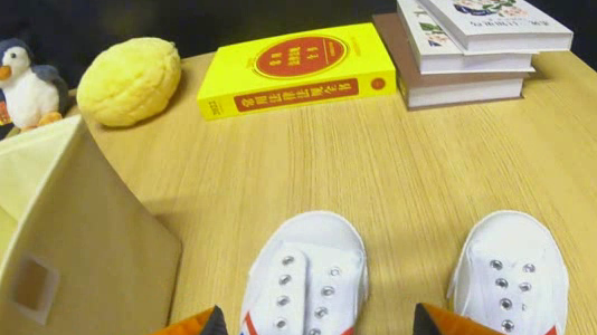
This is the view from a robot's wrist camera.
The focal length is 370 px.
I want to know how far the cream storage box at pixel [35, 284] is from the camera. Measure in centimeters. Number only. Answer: 13.9
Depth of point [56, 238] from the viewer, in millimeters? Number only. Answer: 163
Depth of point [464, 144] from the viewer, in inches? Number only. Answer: 13.9
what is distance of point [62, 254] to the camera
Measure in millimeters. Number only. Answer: 165
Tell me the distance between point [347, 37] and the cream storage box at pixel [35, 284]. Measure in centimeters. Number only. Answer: 53.6
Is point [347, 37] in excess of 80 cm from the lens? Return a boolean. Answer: false
